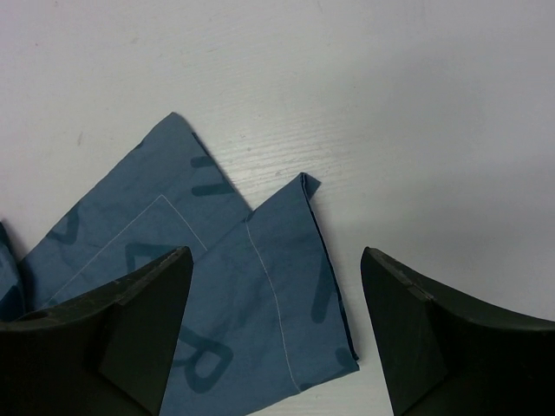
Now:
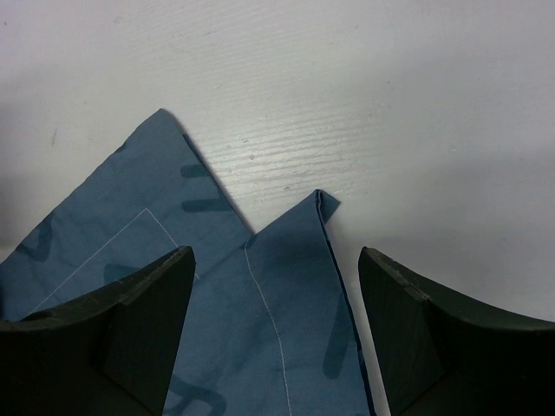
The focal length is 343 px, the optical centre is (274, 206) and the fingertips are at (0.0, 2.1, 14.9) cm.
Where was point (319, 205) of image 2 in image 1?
[304, 185]
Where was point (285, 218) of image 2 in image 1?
[277, 197]
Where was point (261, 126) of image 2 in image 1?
[255, 124]
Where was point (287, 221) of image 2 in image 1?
[278, 199]
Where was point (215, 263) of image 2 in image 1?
[221, 236]
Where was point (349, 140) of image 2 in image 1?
[326, 133]
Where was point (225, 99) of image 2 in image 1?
[226, 103]
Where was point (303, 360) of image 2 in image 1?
[295, 311]
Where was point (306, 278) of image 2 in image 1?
[295, 243]
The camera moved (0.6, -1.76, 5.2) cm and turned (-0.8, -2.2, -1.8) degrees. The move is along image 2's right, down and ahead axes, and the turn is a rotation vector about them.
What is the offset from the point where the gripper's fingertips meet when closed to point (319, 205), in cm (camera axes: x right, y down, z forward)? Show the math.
In image 1: (304, 185)
Lens distortion: small
With the camera's turn undone = (304, 185) rotated by (0.8, 2.2, 1.8) degrees = (318, 181)
Shift in y = 181 - 205 = -24 px
Pixels from centre = 181 - 206 = -25 px
Depth = (focal length * move down - pixels from centre * move ahead) / shift = (343 * (-1.76) - (-25) * 5.2) / (-24) = (-603.68 - (-130)) / (-24) = -473.68 / (-24) = 19.7 cm
Right of the camera = (x - centre x) * depth / focal length = (319 - 274) * 19.7 / 343 = 2.6 cm
Down from the camera = (y - centre y) * depth / focal length = (205 - 206) * 19.7 / 343 = -0.1 cm
Offset = (right, down, depth) - fingertips = (2.6, -0.1, 19.7) - (0.0, 2.1, 14.9) = (2.6, -2.2, 4.8) cm
If I closed now, would that point be between the fingertips? no
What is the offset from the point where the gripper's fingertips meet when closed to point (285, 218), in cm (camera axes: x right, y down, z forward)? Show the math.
In image 1: (277, 197)
Lens distortion: small
With the camera's turn undone = (277, 197) rotated by (0.8, 2.2, 1.8) degrees = (291, 192)
Shift in y = 192 - 218 = -26 px
Pixels from centre = 192 - 206 = -14 px
Depth = (focal length * move down - pixels from centre * move ahead) / shift = (343 * (-1.76) - (-14) * 5.2) / (-26) = (-603.68 - (-72.8)) / (-26) = -530.88 / (-26) = 20.4 cm
Right of the camera = (x - centre x) * depth / focal length = (285 - 274) * 20.4 / 343 = 0.7 cm
Down from the camera = (y - centre y) * depth / focal length = (218 - 206) * 20.4 / 343 = 0.7 cm
Offset = (right, down, depth) - fingertips = (0.7, 0.7, 20.4) - (0.0, 2.1, 14.9) = (0.7, -1.4, 5.5) cm
If I closed now, would that point be between the fingertips? no
